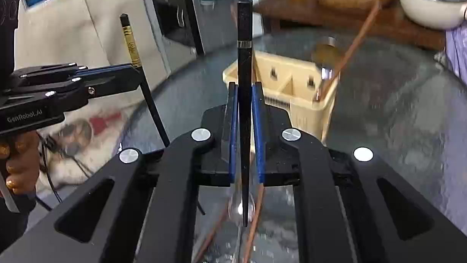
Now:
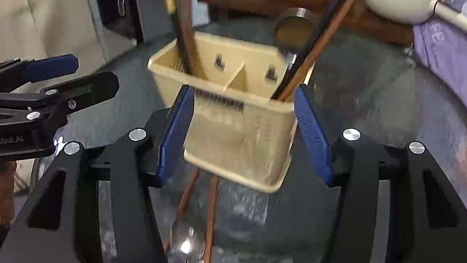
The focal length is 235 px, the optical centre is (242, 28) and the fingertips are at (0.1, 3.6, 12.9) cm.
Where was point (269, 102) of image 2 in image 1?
[306, 102]
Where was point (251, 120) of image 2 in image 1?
[295, 115]
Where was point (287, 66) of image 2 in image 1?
[322, 77]
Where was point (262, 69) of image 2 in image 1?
[304, 79]
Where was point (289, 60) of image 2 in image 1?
[323, 72]
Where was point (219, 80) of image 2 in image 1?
[273, 87]
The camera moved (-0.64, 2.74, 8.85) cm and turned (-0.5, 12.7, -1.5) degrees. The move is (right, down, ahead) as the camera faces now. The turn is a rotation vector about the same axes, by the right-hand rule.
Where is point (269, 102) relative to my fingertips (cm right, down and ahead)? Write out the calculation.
Match in image 1: (306, 102)
Lens distortion: too large to triangulate
Estimated depth ≈ 16.0 cm
Right of the camera ≈ 1.9 cm
Down from the camera ≈ 5.2 cm
From the fingertips = (right, down, depth) - fingertips = (1.9, 5.2, 16.0) - (0.1, 3.6, 12.9) = (1.8, 1.6, 3.1) cm
If I closed now, would that point be between the fingertips? no
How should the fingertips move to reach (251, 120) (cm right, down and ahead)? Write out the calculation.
Match in image 1: (295, 115)
Lens distortion: too large to triangulate
Estimated depth ≈ 17.4 cm
Right of the camera ≈ 0.7 cm
Down from the camera ≈ 7.2 cm
From the fingertips = (right, down, depth) - fingertips = (0.7, 7.2, 17.4) - (0.1, 3.6, 12.9) = (0.6, 3.6, 4.5) cm
If I closed now, would that point be between the fingertips? no
